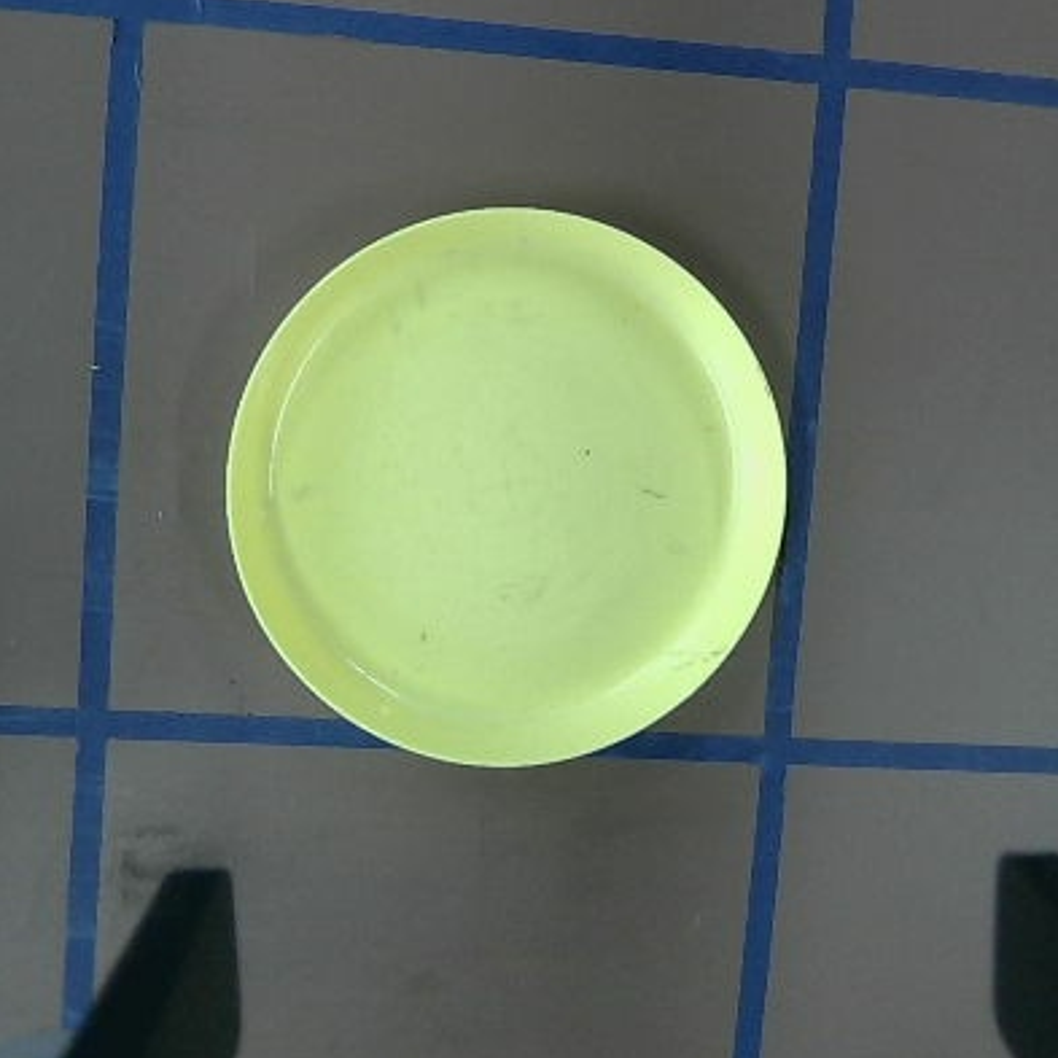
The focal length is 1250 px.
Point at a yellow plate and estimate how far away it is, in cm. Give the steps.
Pixel: (510, 467)
Endpoints: (308, 685), (704, 289)
Span in the image = sqrt((704 - 308)**2 + (685 - 289)**2) = 560 px
Physical span ~ 18.6 cm
Distance from the camera = focal length * physical span / span in the image = 1250 * 18.6 / 560 = 41.5 cm
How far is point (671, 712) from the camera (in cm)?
44.0
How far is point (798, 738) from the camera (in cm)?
44.6
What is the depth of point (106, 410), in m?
0.412
